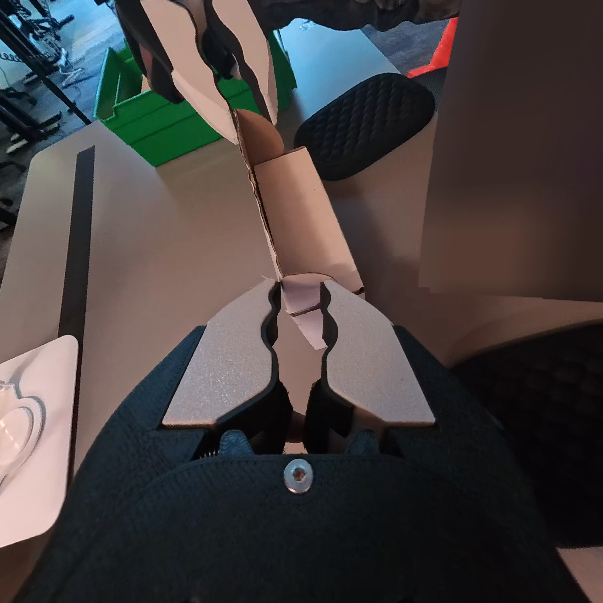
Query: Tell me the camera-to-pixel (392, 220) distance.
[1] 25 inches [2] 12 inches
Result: [2]
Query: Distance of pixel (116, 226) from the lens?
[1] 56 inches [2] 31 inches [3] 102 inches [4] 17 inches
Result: [4]
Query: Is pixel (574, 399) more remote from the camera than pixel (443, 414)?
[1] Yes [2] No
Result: [1]
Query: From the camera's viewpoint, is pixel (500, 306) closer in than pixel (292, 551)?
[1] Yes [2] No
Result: [2]
